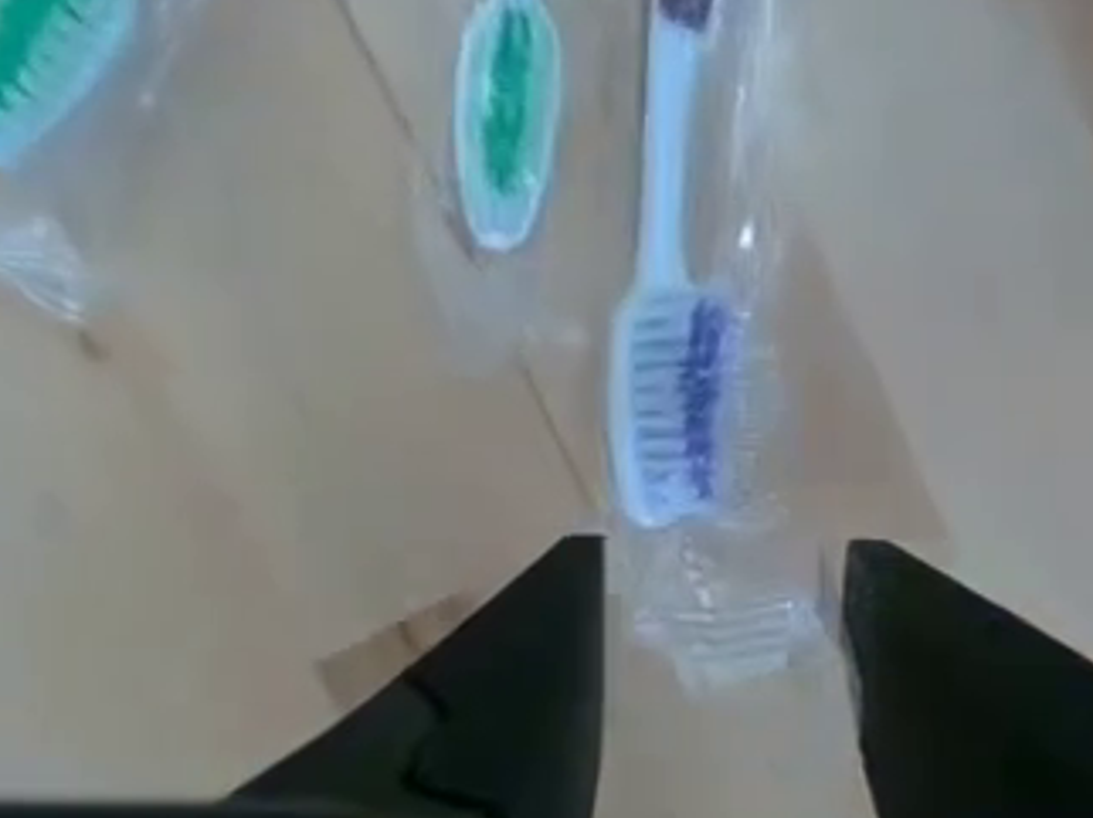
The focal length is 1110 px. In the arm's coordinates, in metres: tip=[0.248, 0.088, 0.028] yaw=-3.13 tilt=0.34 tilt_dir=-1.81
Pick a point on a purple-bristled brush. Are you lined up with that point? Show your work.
Purple-bristled brush: pixel (673, 392)
Spot straight below the gripper: (674, 522)
Gap right in the picture ≈ -0.001 m
Gap up in the picture ≈ 0.018 m
Picture right, in the arm's axes = (cos(yaw), sin(yaw)) = (cos(-3.13), sin(-3.13)) = (-1.000, -0.012)
Picture up, in the arm's axes = (-sin(yaw), cos(yaw)) = (0.012, -1.000)
Move = gap right × picture right + gap up × picture up = -0.001 × (-1.000, -0.012) + 0.018 × (0.012, -1.000) = (0.001, -0.018) m
Goal = tip + move = (0.248, 0.088) + (0.001, -0.018) = (0.249, 0.070) m
Length of the move = √(0.001² + (-0.018)²) = 0.018 m
Lined up (within 0.02 m)? 0.018 < 0.02, so yes
